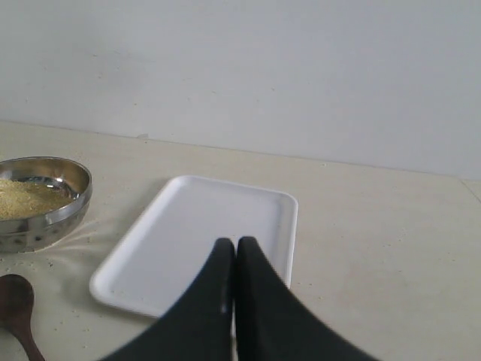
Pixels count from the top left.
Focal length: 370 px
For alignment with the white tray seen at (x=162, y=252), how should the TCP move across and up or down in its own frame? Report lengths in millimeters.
The alignment correction needed for the white tray seen at (x=162, y=252) in gripper coordinates is 85 millimeters to the left and 174 millimeters down.
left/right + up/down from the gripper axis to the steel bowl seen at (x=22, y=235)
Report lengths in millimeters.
The gripper should go 210 millimeters to the left and 122 millimeters down.
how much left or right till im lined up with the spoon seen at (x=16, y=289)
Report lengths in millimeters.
206 millimeters to the left, roughly.
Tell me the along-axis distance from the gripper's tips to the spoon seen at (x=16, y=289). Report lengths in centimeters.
Something like 18.9 centimeters.
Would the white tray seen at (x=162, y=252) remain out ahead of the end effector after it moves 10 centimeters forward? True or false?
true
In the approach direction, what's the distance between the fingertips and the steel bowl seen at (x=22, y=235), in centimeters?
Roughly 22.3 centimeters.
